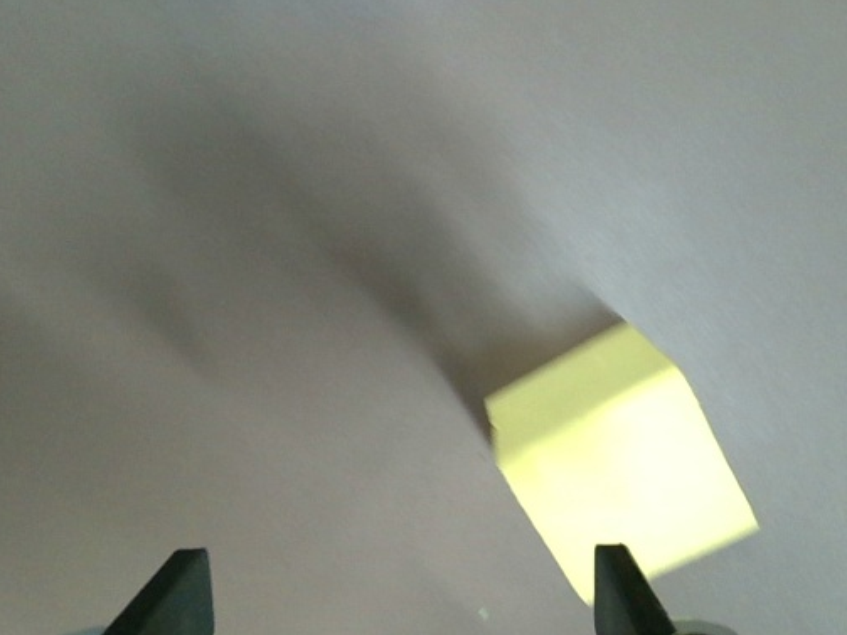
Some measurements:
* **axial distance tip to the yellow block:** 0.034 metres
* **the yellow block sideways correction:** Right: 0.060 metres
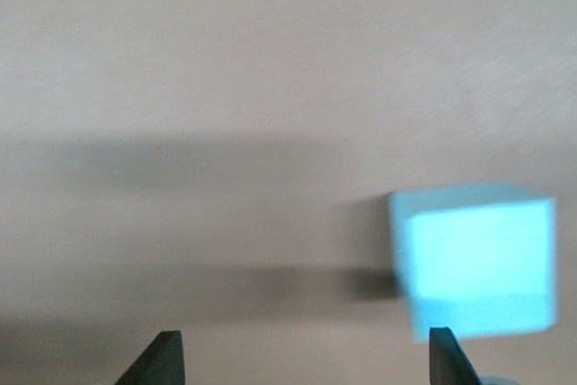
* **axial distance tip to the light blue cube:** 0.022 metres
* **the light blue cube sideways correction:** Right: 0.072 metres
